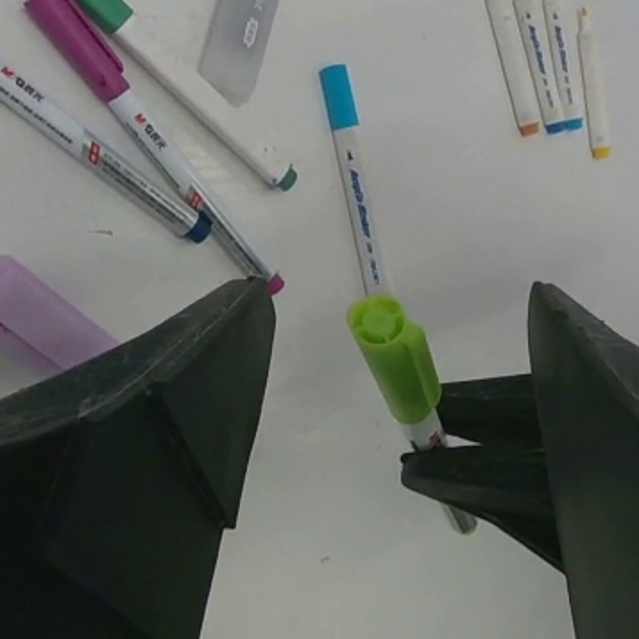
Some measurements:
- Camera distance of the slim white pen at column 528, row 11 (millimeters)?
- 458 mm
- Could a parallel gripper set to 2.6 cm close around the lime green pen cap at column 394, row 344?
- Yes
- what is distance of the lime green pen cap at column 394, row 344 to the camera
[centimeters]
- 14 cm
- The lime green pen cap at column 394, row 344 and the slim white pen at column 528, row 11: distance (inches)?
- 14 in
